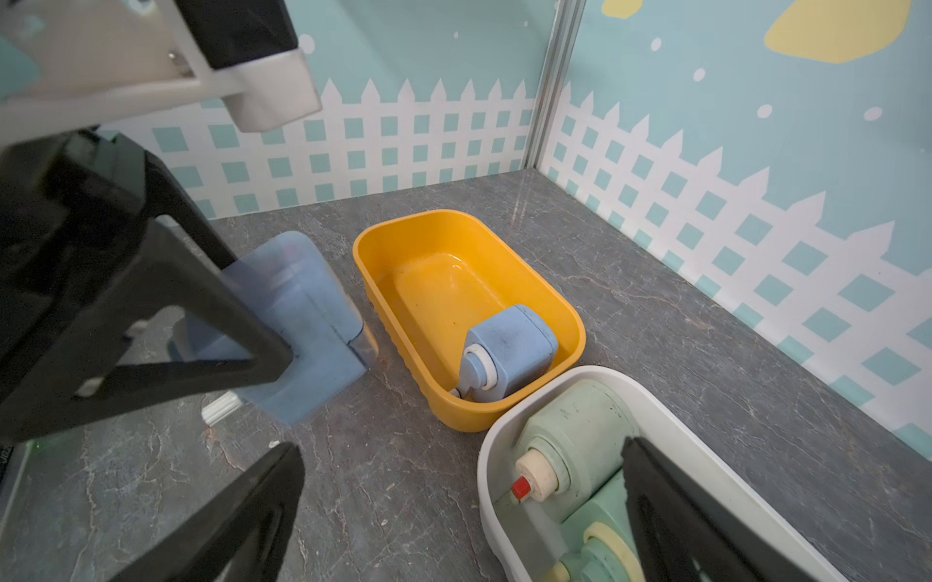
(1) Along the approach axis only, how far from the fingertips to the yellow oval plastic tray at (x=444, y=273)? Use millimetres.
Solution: About 323 millimetres, forward only.
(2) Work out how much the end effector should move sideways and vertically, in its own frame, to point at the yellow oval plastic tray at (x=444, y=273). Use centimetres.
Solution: Move 2.2 centimetres left and 9.3 centimetres down.
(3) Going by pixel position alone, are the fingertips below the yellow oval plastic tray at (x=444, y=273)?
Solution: Yes.
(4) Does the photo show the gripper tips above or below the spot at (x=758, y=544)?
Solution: In the photo, the gripper tips are above the spot at (x=758, y=544).
